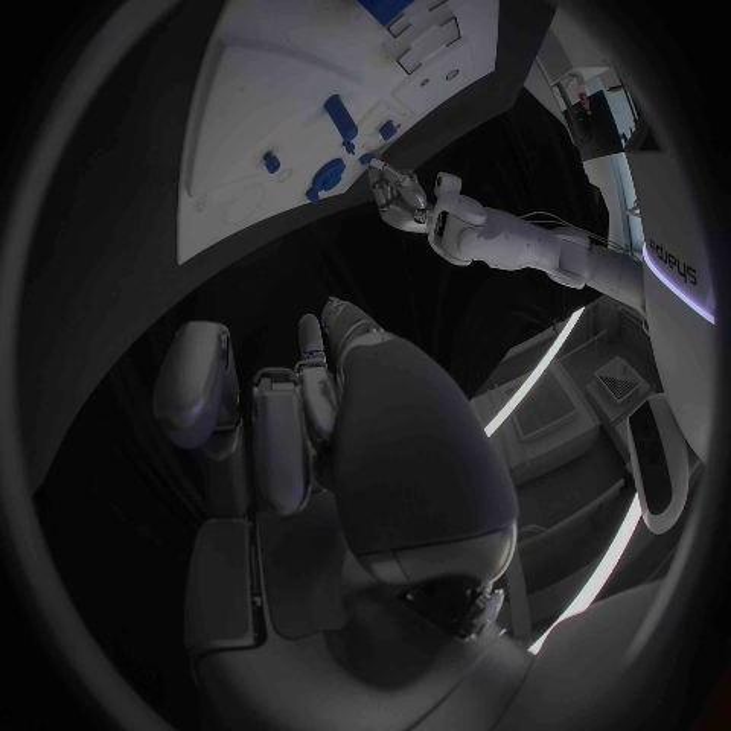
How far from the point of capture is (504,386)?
254.0cm

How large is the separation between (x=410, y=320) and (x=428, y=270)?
0.607ft

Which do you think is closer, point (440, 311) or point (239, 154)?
point (239, 154)

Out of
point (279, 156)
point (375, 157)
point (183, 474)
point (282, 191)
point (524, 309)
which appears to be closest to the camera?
point (279, 156)

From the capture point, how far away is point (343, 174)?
1.082 feet

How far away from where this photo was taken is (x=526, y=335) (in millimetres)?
1147

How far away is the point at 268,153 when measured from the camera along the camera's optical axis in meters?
0.14

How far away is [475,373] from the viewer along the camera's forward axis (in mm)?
1099

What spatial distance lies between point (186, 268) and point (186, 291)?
6.0cm

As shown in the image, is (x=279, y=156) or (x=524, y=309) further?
(x=524, y=309)

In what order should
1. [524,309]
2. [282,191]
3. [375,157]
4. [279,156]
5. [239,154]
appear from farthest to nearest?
1. [524,309]
2. [375,157]
3. [282,191]
4. [279,156]
5. [239,154]

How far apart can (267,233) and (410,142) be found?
0.36 m

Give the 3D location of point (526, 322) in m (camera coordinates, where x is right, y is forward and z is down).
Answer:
(1.090, 1.076, -0.225)

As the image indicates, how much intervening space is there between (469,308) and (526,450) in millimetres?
1808

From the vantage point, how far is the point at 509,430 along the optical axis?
2.08 metres

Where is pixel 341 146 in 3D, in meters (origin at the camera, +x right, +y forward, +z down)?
(-0.027, 0.235, -0.256)

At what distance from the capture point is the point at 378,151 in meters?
0.32

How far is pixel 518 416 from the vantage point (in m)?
2.08

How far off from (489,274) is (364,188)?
73.0 cm

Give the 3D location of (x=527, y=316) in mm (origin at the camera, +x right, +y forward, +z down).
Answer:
(1051, 1020, -246)

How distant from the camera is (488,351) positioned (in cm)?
105.6

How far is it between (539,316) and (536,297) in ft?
0.47

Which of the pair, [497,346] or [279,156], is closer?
[279,156]
